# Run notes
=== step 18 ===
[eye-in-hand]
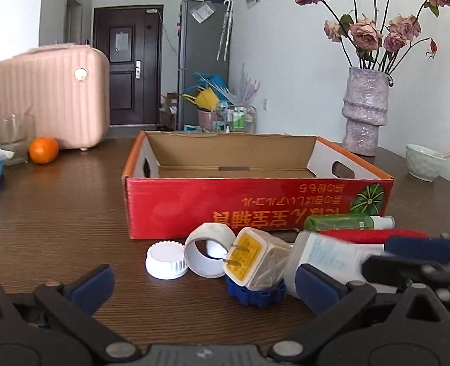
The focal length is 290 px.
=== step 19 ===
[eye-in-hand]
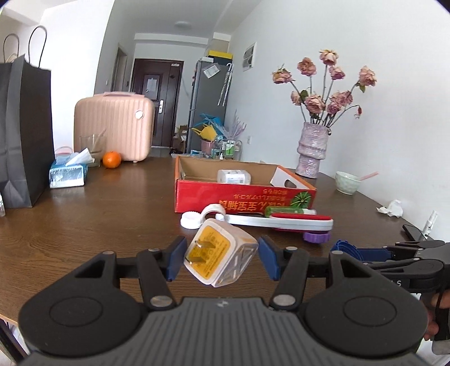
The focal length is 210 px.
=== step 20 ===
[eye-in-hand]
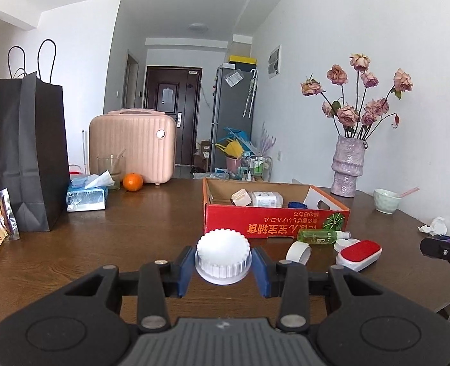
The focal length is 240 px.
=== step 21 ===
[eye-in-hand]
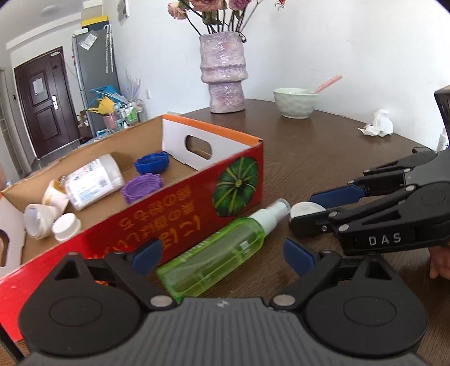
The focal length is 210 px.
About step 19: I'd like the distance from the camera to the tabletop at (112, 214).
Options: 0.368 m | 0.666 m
0.368 m
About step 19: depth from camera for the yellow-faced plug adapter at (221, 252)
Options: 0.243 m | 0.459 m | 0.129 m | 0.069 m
0.129 m
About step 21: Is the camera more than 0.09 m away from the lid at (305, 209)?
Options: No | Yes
Yes
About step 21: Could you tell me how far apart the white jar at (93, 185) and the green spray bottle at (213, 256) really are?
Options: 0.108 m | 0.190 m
0.190 m
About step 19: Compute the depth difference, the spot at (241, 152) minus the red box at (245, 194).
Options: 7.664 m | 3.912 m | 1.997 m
1.997 m
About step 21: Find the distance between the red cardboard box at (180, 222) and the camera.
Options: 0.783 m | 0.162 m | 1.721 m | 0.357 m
0.162 m
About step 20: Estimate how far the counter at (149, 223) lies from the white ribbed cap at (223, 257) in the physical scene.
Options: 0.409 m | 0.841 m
0.409 m
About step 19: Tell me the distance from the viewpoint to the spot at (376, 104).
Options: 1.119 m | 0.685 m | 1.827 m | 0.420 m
0.685 m
